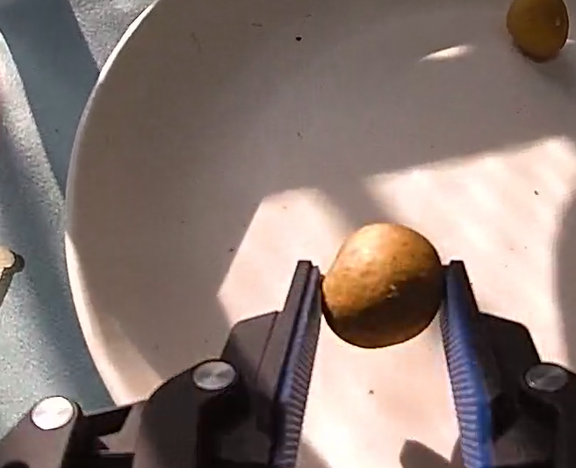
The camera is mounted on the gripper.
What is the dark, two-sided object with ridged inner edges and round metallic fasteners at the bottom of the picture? It is a gripper with two jaws.
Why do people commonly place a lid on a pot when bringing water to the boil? A lid traps heat and steam, so the water boils sooner.
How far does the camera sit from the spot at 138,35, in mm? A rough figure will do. Around 167 millimeters.
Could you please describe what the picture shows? A dark gripper holds a round, yellowish-brown item above a pale dish, with a similar item near the upper right corner and patches of sunlight and shadow across the scene.
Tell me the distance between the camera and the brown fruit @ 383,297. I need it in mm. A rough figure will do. Around 113 millimeters.
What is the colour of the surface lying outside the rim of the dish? Greyish blue
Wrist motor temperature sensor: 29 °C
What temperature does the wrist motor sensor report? 29 °C
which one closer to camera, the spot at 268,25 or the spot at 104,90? The spot at 104,90.
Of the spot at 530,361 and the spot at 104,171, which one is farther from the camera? The spot at 104,171.
